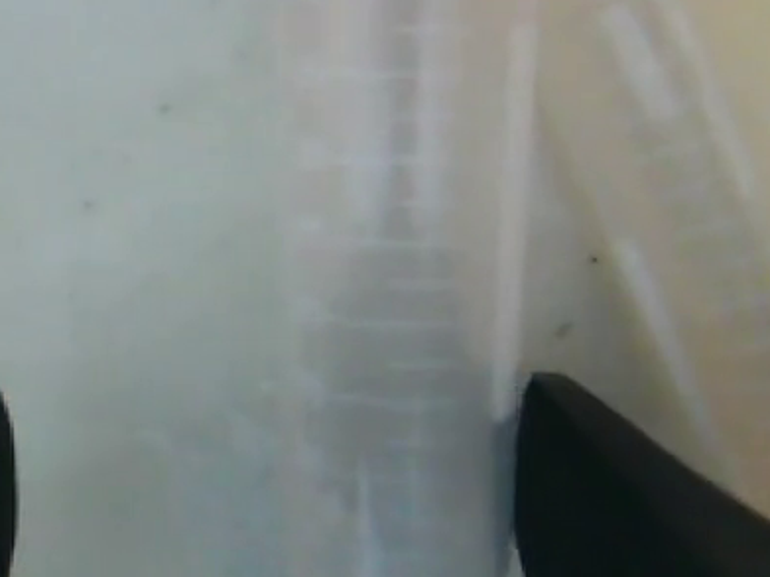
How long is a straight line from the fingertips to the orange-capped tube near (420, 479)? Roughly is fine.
2 cm
